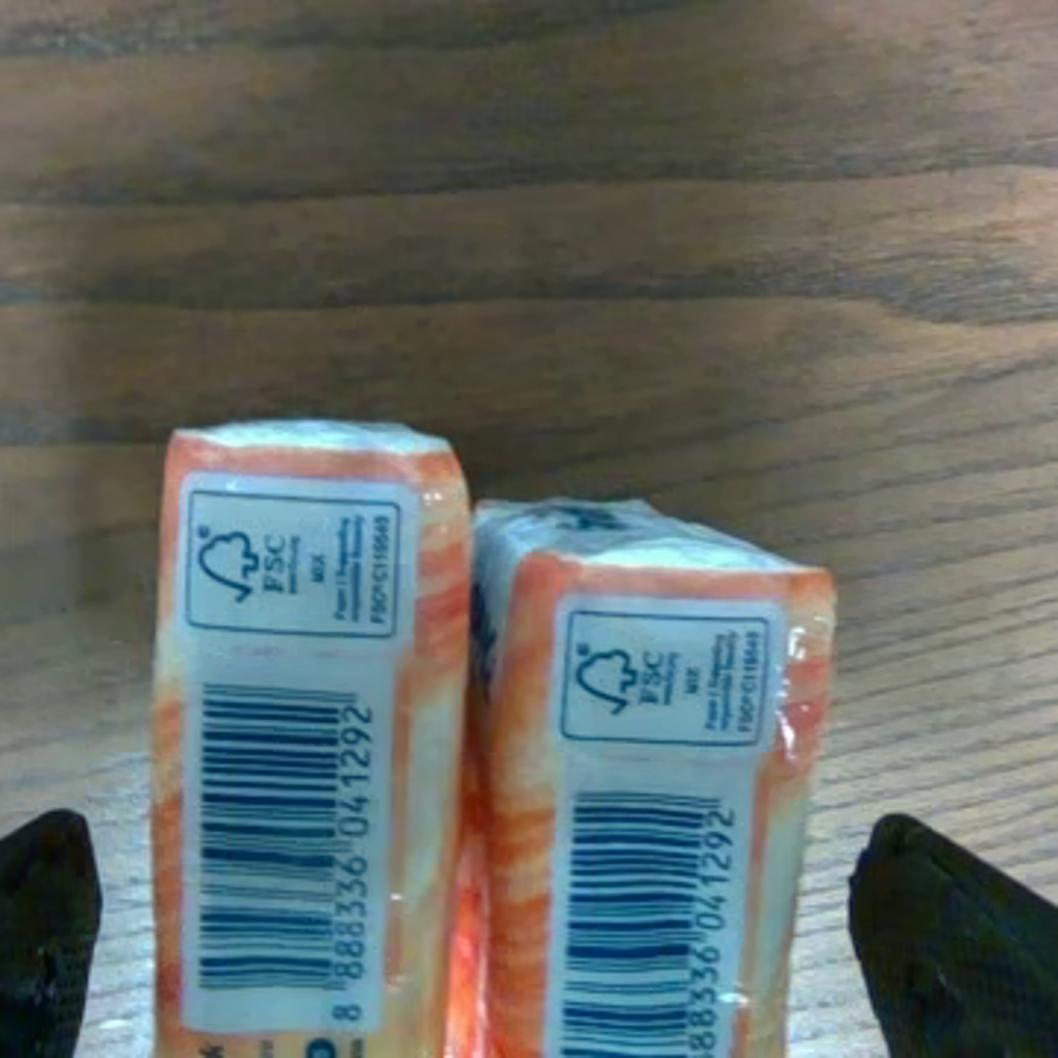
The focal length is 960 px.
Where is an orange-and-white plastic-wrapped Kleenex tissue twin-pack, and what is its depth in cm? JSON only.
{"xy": [315, 509], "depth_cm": 6.9}
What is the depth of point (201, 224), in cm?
11.8
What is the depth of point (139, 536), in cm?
12.2
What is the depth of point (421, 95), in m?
0.117
